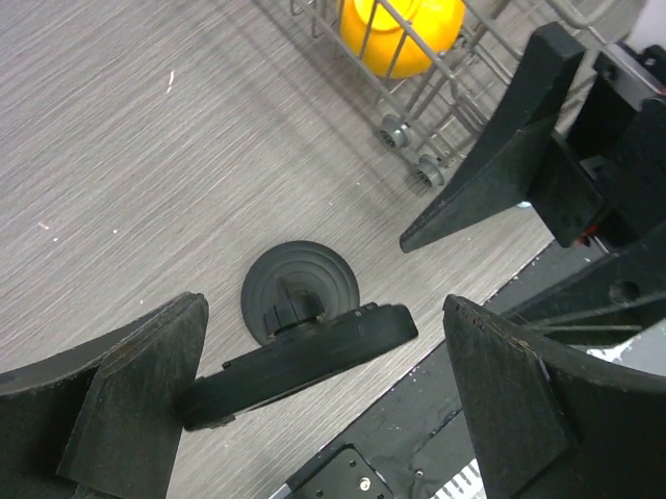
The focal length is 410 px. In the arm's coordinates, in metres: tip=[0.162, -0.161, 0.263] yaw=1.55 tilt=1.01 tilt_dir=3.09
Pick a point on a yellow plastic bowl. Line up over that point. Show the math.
Yellow plastic bowl: at (435, 20)
Spot straight below the gripper: (312, 304)
Error right in the image ≈ 0.092 m
Error up in the image ≈ 0.222 m
Image right, in the arm's axes = (cos(yaw), sin(yaw)) = (cos(1.55), sin(1.55)) = (0.021, 1.000)
Image up, in the arm's axes = (-sin(yaw), cos(yaw)) = (-1.000, 0.021)
Move = error right × image right + error up × image up = 0.092 × (0.021, 1.000) + 0.222 × (-1.000, 0.021) = (-0.220, 0.097) m
Goal = tip + move = (0.162, -0.161) + (-0.220, 0.097) = (-0.058, -0.064) m
Distance to move = √((-0.220)² + 0.097²) = 0.240 m
Lined up to begin with (within 0.02 m)? 0.240 ≥ 0.02, so no
